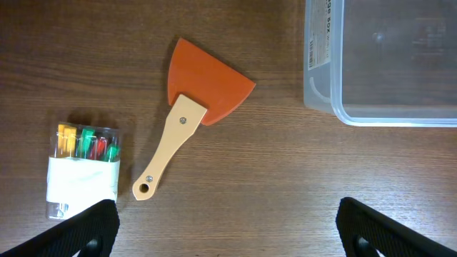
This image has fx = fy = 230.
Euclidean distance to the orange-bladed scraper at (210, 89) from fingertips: 18.0 cm.
